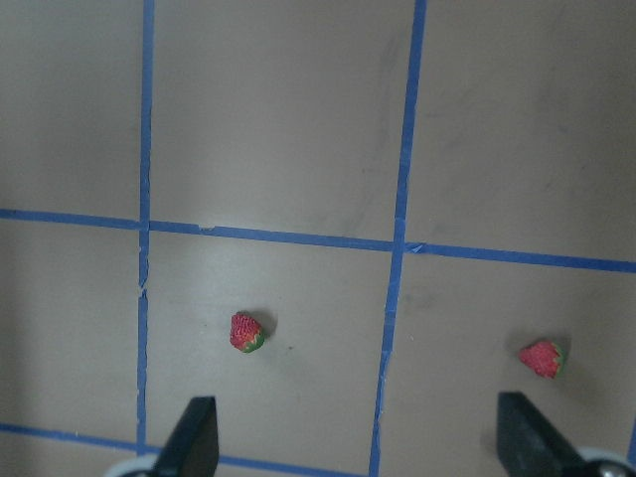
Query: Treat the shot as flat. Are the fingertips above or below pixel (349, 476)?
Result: above
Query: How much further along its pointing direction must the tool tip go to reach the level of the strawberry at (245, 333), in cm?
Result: 25.9 centimeters
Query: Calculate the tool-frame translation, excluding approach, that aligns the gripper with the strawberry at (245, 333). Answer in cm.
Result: left: 8.2 centimeters, down: 5.5 centimeters
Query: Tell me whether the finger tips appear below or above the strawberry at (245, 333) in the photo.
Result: below
